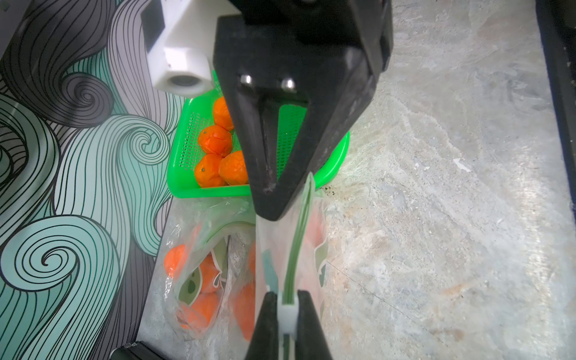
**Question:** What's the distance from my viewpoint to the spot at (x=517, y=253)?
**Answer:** 21.3 cm

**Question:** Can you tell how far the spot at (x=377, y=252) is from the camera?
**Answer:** 27.9 cm

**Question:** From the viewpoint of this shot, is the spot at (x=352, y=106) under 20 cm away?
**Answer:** yes

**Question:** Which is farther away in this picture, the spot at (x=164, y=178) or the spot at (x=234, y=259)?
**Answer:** the spot at (x=164, y=178)

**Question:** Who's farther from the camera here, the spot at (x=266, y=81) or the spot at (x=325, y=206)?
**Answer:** the spot at (x=325, y=206)

